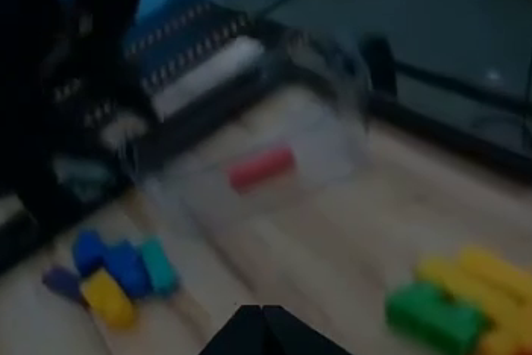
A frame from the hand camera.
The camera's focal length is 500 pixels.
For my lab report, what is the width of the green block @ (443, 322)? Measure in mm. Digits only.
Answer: 35
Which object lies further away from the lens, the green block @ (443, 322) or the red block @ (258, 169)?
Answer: red block
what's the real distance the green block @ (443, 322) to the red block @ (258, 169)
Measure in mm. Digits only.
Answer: 285
